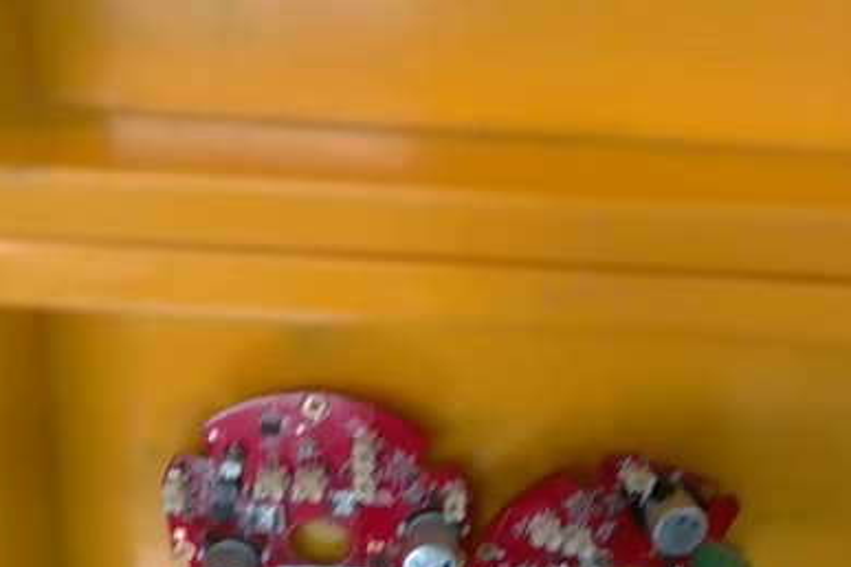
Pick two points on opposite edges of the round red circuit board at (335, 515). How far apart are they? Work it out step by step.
Actual span ≈ 8.7 cm
Endpoints: (166, 481), (461, 542)
Span in pixels = √((461 - 166)² + (542 - 481)²) = 301 px
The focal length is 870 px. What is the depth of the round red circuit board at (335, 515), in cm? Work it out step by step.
Distance from the camera = focal length × actual span / span in pixels = 870 × 8.7 / 301 = 25.1 cm
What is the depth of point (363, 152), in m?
0.210
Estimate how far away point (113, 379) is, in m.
0.254
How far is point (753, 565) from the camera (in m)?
0.279
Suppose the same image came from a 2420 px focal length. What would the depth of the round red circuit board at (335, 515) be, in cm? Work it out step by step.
Distance from the camera = focal length × actual span / span in pixels = 2420 × 8.7 / 301 = 69.9 cm
